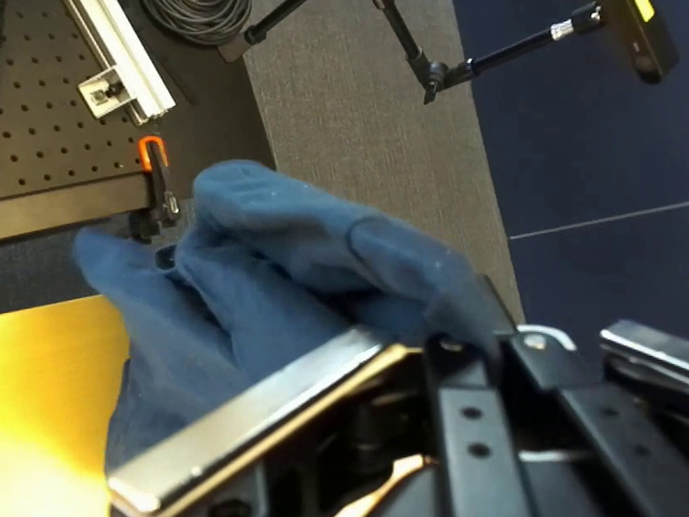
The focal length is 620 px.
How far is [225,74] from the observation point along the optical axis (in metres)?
0.793

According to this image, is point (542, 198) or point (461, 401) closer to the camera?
point (461, 401)

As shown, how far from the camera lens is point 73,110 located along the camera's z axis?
26.38 inches

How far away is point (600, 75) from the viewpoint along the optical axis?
71.99 inches

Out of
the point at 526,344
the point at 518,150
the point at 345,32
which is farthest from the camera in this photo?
the point at 518,150

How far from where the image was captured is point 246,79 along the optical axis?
810 mm

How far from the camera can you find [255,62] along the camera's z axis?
1727 millimetres

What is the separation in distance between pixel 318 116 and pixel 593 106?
0.839 m

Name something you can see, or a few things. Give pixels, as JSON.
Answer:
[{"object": "dark-blue cloth", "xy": [271, 297]}]

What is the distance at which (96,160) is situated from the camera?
679 mm

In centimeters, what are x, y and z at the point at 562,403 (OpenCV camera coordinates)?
(3.7, 2.4, 10.3)

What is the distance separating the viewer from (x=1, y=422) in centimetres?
59.8

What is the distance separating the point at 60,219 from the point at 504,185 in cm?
180.2

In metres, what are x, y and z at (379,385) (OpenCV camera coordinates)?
(0.007, 0.025, 0.120)

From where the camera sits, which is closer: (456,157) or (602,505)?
(602,505)

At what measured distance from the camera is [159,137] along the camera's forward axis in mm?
726

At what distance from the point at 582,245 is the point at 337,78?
37.78 inches

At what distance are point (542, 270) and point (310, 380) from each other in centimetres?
218.3
